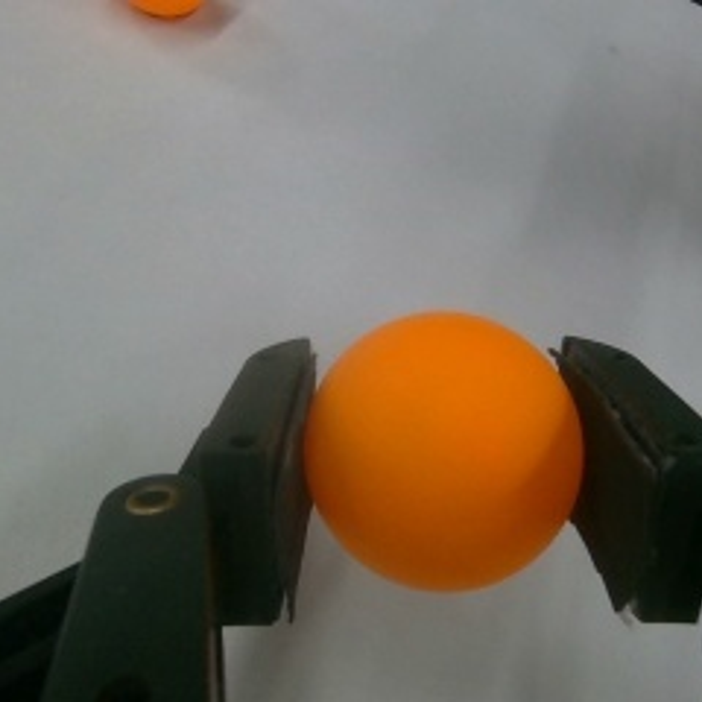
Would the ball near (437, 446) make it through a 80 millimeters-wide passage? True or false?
True
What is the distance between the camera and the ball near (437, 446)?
Roughly 67 millimeters
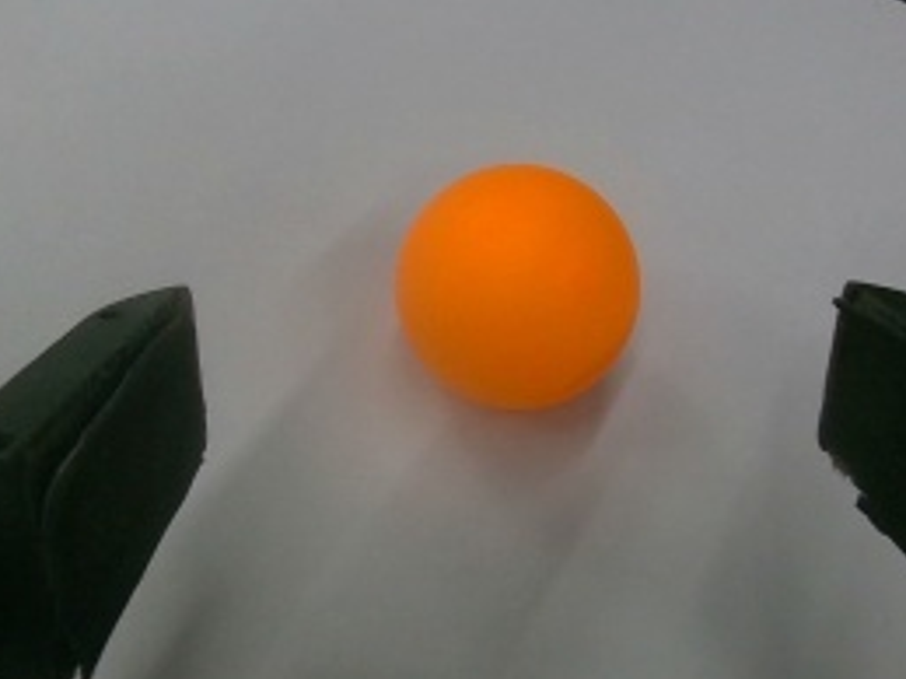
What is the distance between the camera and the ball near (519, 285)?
Roughly 110 millimeters
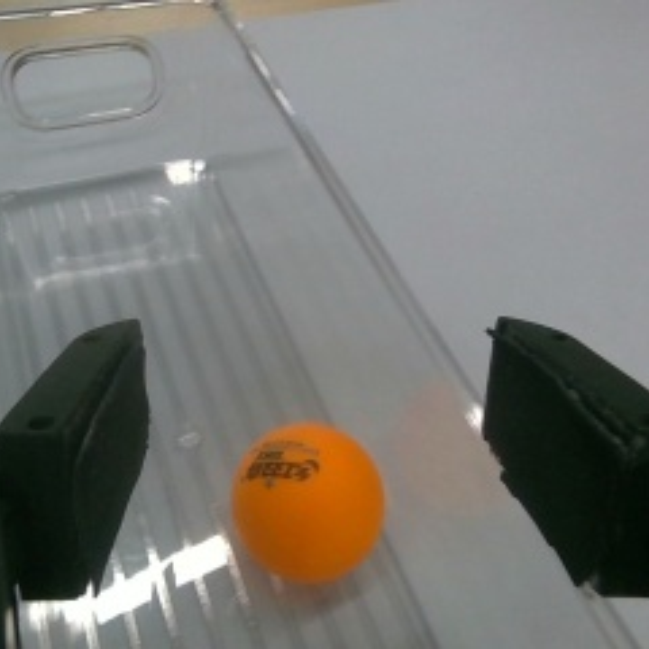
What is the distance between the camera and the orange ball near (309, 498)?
Roughly 147 millimeters
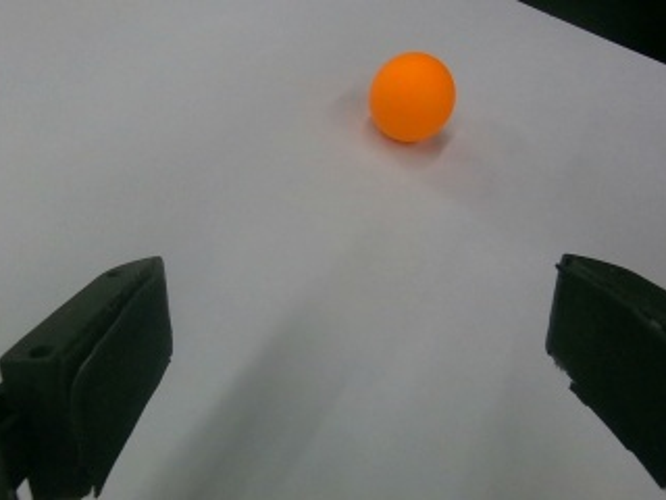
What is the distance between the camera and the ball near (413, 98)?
Roughly 198 millimeters
